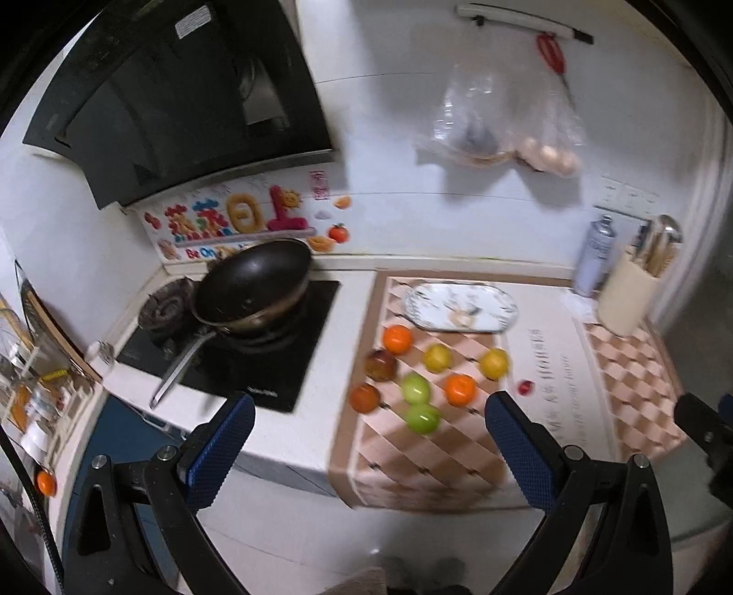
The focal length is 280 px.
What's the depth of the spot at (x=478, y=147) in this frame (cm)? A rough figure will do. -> 44
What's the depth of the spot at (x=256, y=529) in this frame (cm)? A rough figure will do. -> 90
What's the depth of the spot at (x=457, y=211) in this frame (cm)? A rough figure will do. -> 66
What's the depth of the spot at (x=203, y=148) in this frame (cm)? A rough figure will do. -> 41
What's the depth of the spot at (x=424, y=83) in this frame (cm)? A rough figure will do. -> 45
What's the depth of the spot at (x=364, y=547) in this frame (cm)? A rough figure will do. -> 84
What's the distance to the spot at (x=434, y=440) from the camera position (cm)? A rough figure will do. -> 45
